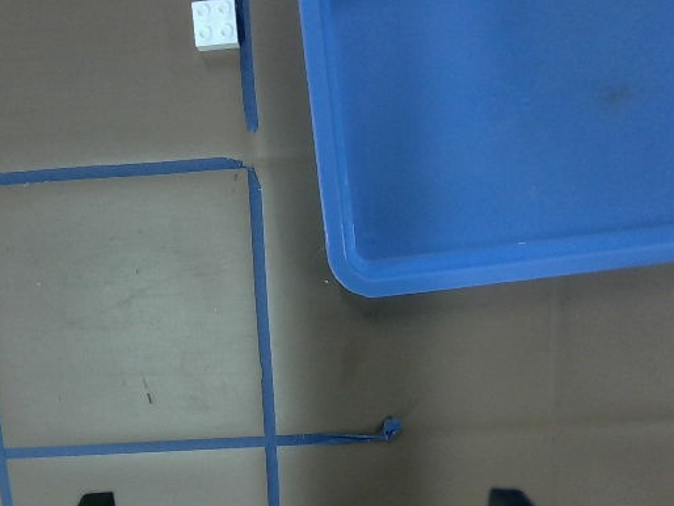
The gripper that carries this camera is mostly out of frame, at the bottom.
### How far does the hand need to go straight ahead to be even with the white block? A rough figure will do.
314mm

### Self-check: in my camera frame, up or down to aim at the white block?
Up

### Where does the white block sit, left or right, with respect to the gripper?
Left

